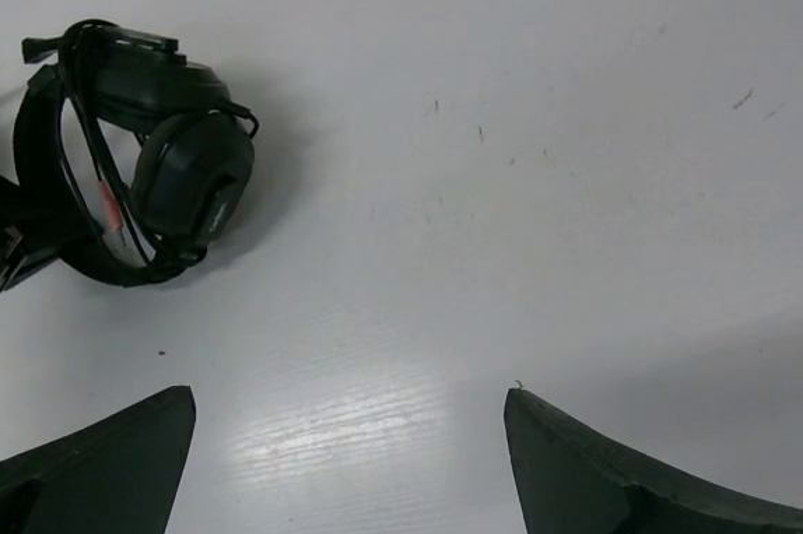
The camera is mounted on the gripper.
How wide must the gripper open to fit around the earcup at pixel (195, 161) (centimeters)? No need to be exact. I'd say 6 centimeters.
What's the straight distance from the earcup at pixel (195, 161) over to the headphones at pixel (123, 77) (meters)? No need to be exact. Somewhere around 0.07 meters.
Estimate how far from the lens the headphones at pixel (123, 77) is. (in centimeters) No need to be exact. Looks like 33 centimeters.
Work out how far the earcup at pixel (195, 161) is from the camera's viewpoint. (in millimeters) Its depth is about 323 millimeters.
